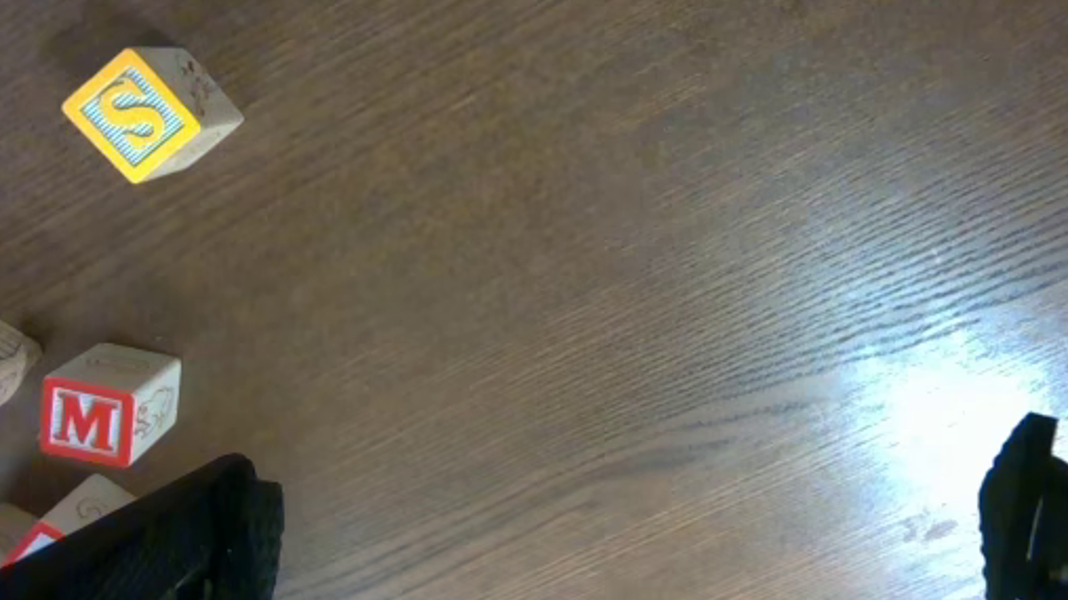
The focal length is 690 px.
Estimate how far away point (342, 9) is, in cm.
22.8
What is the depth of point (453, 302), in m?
0.259
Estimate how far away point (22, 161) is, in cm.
23.7
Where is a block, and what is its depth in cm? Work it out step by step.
Location: (152, 112)
Opposite edges: (104, 155), (204, 67)
Apparent span = sqrt((204 - 104)^2 + (155 - 67)^2) = 133 px
True span: about 4.1 cm
Depth = focal length * true span / apparent span = 690 * 4.1 / 133 = 21.3 cm
